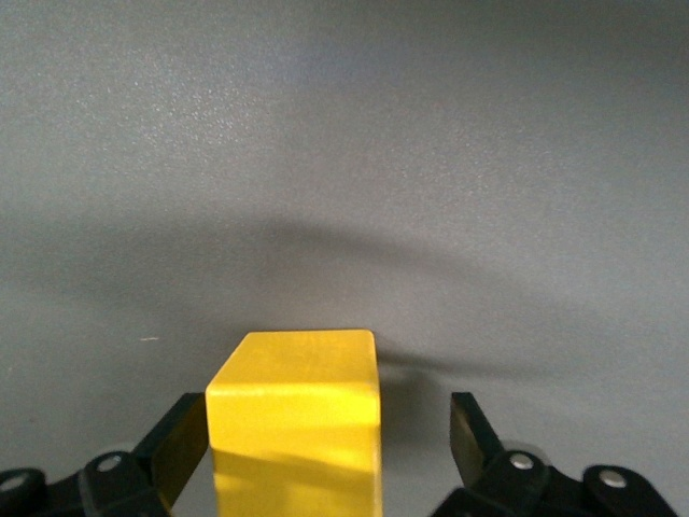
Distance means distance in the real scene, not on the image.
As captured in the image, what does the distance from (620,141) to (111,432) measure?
231 mm

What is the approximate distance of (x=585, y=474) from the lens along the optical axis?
0.319 ft

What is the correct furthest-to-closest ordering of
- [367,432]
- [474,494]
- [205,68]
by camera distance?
[205,68] → [367,432] → [474,494]

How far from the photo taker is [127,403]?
168 mm

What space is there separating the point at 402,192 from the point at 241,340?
0.085 meters

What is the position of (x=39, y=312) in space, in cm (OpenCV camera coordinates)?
(-12.1, 2.1, 16.2)

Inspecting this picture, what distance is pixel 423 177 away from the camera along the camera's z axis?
15.6cm

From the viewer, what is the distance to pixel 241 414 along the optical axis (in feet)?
0.359

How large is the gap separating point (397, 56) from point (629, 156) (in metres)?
0.095

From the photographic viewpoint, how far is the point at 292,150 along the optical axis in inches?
6.09

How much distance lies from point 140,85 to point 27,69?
4.1cm

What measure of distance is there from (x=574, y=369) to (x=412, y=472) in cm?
7.8

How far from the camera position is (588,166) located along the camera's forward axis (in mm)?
156

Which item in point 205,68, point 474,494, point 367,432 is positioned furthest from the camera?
point 205,68

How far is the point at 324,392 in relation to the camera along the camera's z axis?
4.31 inches

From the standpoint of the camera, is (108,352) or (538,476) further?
(108,352)

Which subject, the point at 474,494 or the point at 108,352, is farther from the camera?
the point at 108,352

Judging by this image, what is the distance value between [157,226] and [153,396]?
0.226 feet

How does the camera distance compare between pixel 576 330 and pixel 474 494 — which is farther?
pixel 576 330

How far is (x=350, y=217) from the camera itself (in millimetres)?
158

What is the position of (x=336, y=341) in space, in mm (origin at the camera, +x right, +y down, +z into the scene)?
(-4, 29, 147)

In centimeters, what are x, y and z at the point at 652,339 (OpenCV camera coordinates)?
(12.2, 3.2, 16.5)

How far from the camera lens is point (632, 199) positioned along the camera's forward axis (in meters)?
0.158
